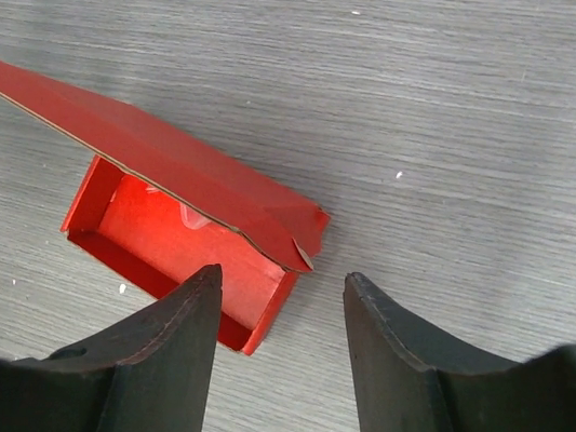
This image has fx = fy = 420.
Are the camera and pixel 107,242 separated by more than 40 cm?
no

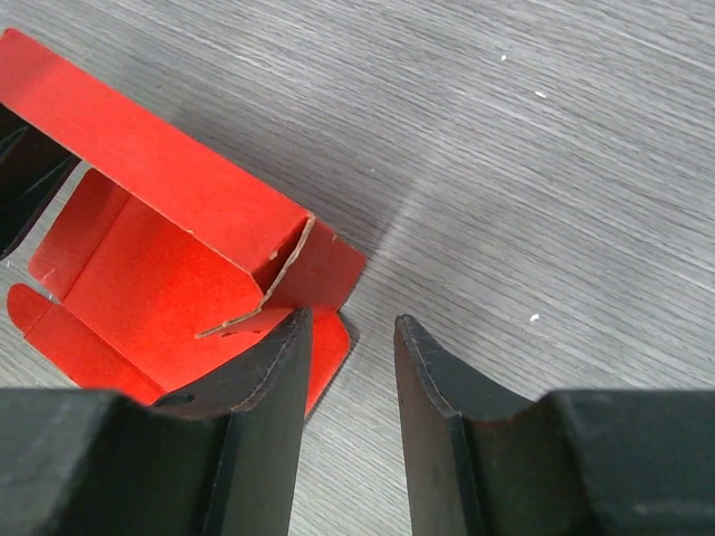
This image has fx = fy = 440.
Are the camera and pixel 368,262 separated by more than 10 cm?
yes

